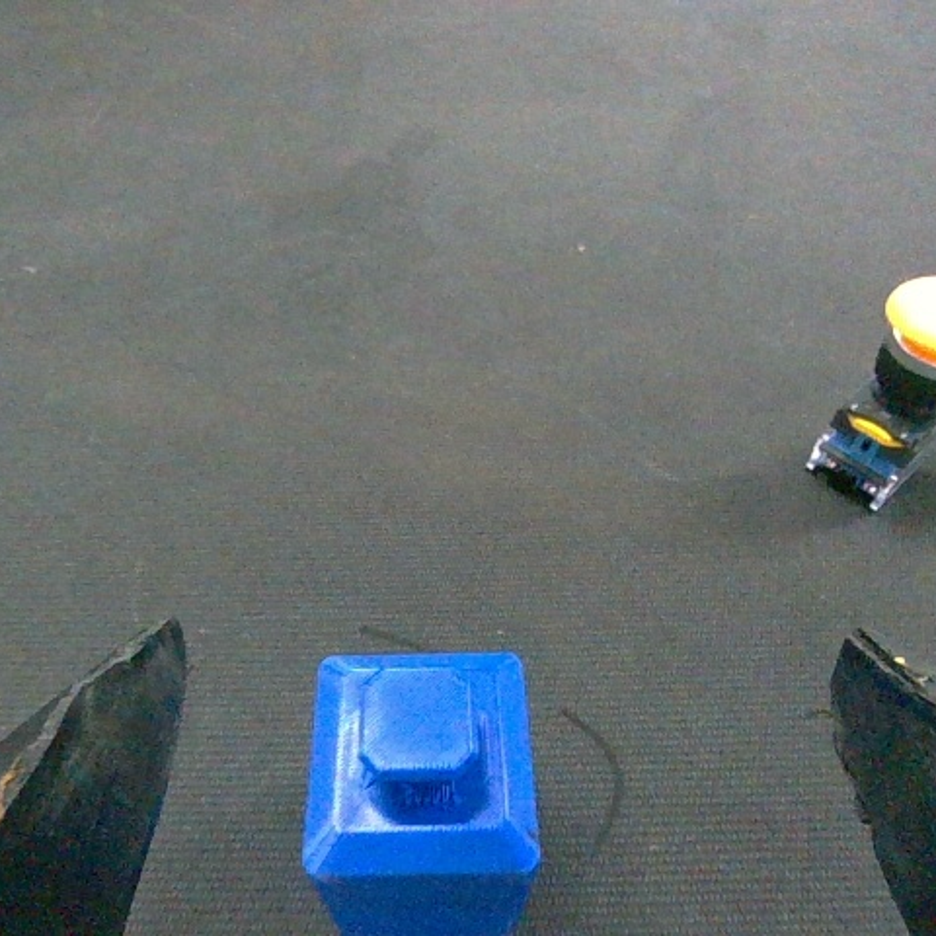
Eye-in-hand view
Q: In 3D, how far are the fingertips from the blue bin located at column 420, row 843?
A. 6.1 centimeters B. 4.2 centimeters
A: A
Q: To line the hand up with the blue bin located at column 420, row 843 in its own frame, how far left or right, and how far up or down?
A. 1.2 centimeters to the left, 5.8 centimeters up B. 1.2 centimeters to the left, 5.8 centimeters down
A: B
